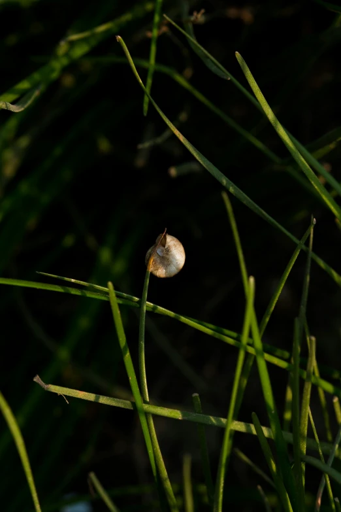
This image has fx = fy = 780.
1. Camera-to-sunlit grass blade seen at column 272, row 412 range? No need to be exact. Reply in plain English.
Close to 23 cm.
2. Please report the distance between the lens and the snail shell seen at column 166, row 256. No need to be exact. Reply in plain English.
Depth: 24 cm.
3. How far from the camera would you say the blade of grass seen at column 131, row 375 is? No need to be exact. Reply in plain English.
The camera is 23 cm from the blade of grass seen at column 131, row 375.
